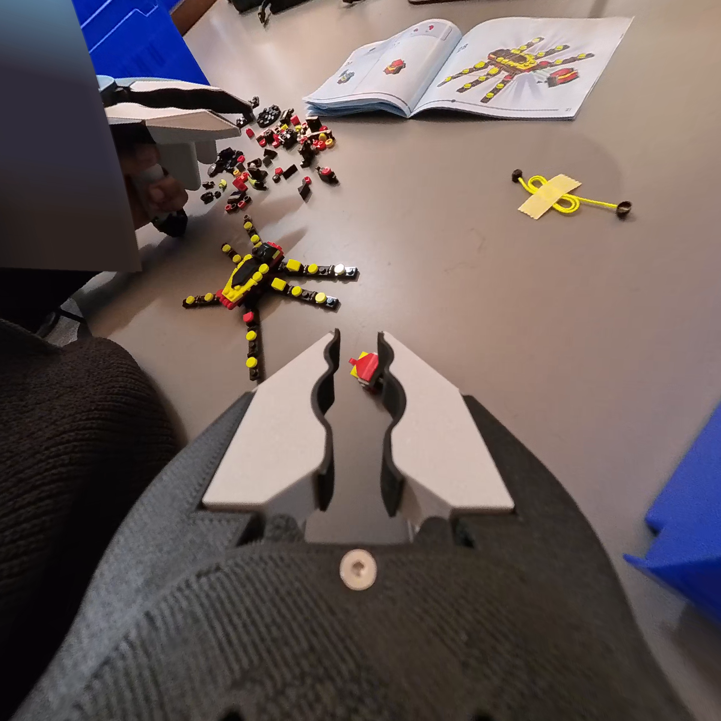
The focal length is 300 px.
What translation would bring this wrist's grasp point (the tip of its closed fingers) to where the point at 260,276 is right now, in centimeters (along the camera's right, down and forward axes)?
(-7.8, -5.1, 8.3)

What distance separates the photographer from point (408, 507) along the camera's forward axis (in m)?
0.075

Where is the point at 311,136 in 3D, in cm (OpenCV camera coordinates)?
(-5.0, -22.7, 30.6)

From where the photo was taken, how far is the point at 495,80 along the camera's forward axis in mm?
240

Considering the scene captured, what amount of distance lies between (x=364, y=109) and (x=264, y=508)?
356 mm

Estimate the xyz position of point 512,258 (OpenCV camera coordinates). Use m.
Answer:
(0.093, -0.062, 0.186)

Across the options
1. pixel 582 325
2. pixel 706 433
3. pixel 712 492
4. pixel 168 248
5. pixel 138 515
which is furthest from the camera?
pixel 168 248

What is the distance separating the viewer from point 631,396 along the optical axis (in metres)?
0.140

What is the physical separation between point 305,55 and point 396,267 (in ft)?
1.266

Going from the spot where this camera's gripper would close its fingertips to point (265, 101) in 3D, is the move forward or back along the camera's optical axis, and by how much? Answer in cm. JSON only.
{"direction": "forward", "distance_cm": 23.4}

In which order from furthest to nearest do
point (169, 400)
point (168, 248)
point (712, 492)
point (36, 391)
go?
1. point (168, 248)
2. point (169, 400)
3. point (36, 391)
4. point (712, 492)

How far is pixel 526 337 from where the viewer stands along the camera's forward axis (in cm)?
16.6

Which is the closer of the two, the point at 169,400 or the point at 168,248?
the point at 169,400

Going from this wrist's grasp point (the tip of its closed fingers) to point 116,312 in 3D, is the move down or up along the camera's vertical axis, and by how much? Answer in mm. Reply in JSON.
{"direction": "up", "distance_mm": 37}

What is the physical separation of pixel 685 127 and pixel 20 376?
0.431 metres

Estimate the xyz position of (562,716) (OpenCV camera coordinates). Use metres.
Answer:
(0.025, 0.043, 0.037)

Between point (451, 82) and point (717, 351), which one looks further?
point (451, 82)

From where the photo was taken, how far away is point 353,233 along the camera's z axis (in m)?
0.244

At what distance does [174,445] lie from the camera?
0.226 m

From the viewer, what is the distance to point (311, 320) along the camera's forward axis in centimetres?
22.7

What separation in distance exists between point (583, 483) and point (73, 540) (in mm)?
255

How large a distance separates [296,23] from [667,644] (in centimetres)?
71.0

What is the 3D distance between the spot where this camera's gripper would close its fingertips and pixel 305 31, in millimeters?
522

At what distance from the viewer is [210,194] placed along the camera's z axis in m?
0.340

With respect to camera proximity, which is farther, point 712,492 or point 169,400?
point 169,400

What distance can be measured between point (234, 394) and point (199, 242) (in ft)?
0.637

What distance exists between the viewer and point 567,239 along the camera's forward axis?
0.178 metres
